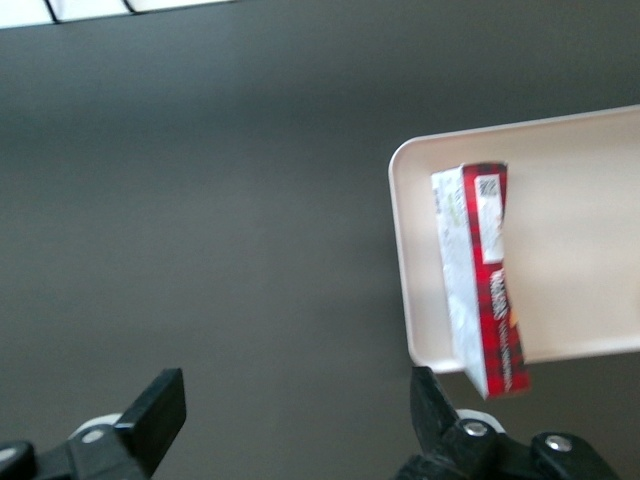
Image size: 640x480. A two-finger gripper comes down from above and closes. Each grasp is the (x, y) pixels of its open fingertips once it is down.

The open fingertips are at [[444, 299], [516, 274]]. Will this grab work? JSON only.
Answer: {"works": true}

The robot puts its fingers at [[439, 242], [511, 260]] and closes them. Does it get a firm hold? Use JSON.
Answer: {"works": true}

